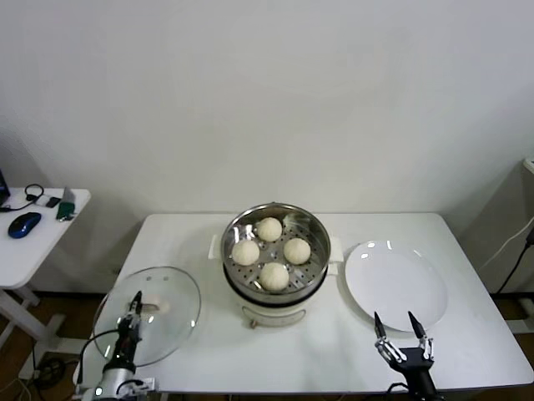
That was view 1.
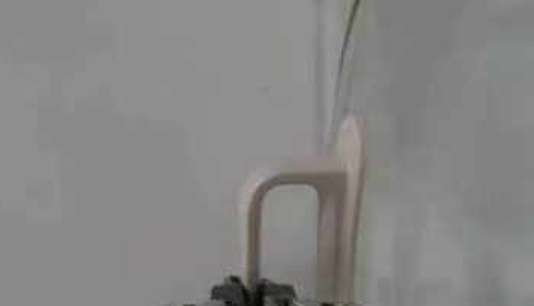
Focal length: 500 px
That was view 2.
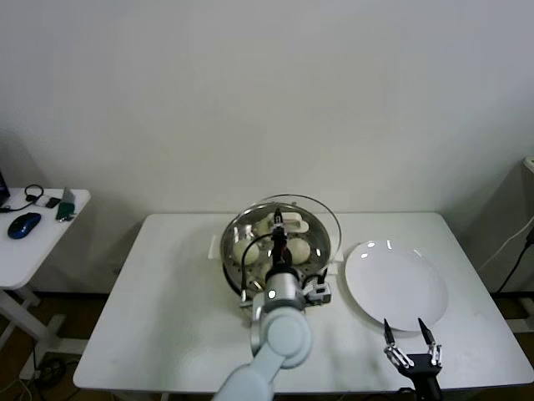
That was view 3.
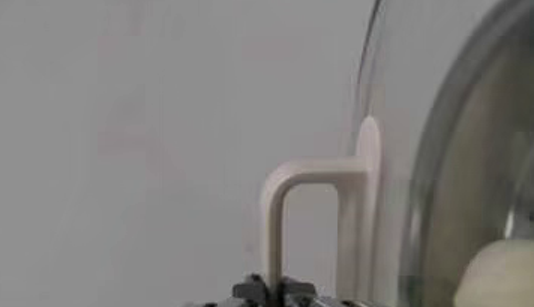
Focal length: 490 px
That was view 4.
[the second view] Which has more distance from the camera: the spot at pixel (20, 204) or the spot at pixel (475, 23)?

the spot at pixel (20, 204)

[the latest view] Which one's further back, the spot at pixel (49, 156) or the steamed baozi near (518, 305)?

the spot at pixel (49, 156)

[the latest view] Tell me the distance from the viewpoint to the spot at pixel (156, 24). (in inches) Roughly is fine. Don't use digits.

nineteen inches

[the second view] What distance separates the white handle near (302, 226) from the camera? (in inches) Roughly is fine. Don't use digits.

twenty-five inches

